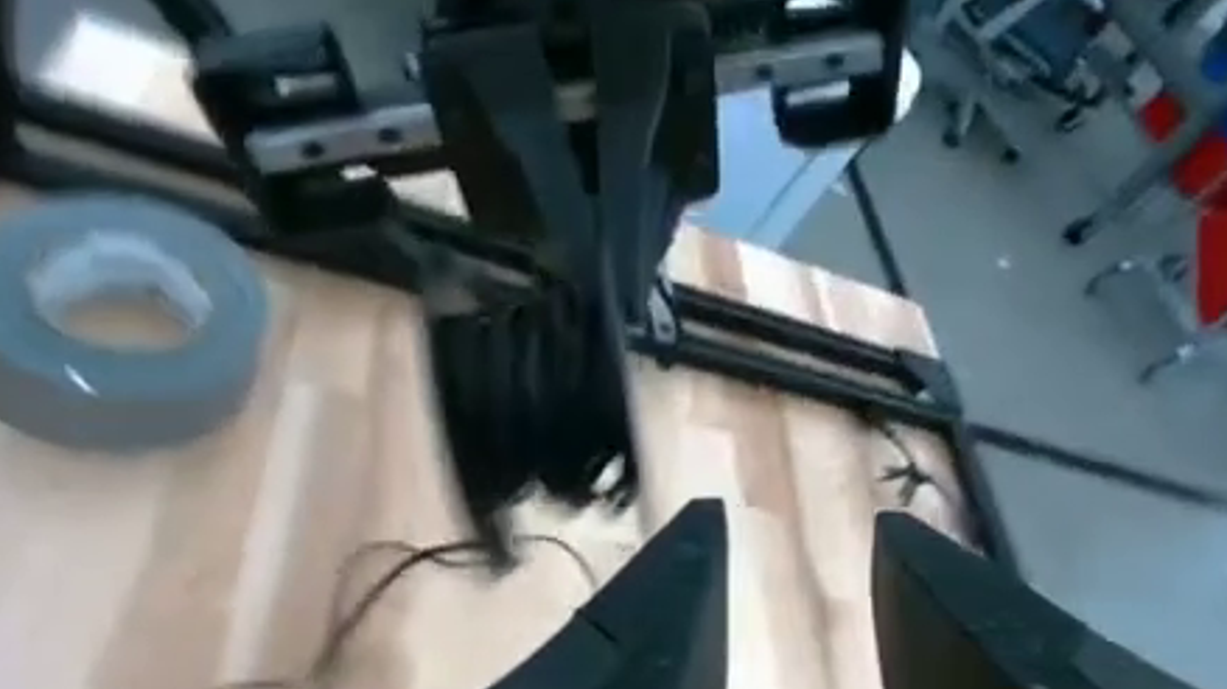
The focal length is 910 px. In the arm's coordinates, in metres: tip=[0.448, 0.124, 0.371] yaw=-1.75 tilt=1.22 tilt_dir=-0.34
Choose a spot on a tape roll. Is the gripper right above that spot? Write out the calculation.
Tape roll: pixel (102, 396)
Spot straight below the gripper: below the picture
Gap right in the picture ≈ -0.191 m
Gap up in the picture ≈ 0.237 m
Picture right, in the arm's axes = (cos(yaw), sin(yaw)) = (cos(-1.75), sin(-1.75)) = (-0.178, -0.984)
Picture up, in the arm's axes = (-sin(yaw), cos(yaw)) = (0.984, -0.178)
Move = gap right × picture right + gap up × picture up = -0.191 × (-0.178, -0.984) + 0.237 × (0.984, -0.178) = (0.267, 0.146) m
New position = tip + move = (0.448, 0.124) + (0.267, 0.146) = (0.715, 0.270) m
Length of the move = √(0.267² + 0.146²) = 0.304 m
Lined up (within 0.02 m)? 0.304 ≥ 0.02, so no
